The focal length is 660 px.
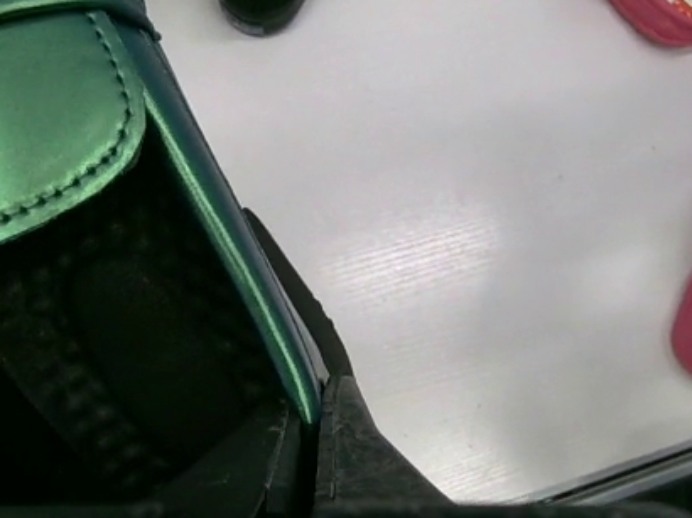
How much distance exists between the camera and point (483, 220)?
0.543 metres

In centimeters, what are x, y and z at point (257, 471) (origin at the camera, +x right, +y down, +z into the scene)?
(-1.2, 2.9, 8.7)

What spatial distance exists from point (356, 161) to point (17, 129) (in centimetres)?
44.5

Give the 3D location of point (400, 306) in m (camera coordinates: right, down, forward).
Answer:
(0.043, 0.038, 0.521)

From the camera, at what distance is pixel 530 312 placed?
0.534 meters

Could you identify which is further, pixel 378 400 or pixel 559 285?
pixel 559 285

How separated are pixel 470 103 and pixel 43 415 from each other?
1.570ft

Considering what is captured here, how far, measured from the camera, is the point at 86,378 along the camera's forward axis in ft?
0.479

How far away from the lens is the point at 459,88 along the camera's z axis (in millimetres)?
562

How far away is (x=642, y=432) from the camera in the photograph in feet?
1.731

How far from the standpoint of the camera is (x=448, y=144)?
551 millimetres

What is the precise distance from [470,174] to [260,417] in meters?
0.464

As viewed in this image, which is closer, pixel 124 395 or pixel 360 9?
pixel 124 395

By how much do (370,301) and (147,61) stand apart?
41.7cm

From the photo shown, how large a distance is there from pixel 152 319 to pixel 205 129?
0.406m

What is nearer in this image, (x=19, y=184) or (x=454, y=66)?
(x=19, y=184)

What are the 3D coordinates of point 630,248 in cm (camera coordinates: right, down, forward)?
(23.9, -0.8, 55.6)

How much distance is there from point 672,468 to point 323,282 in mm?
321

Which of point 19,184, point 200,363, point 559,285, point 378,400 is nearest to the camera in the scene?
point 19,184

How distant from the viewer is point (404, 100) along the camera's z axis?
55.4 cm

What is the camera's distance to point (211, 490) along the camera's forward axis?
3.14 inches

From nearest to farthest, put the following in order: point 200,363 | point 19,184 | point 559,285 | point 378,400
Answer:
point 19,184
point 200,363
point 378,400
point 559,285

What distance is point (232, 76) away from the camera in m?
0.538
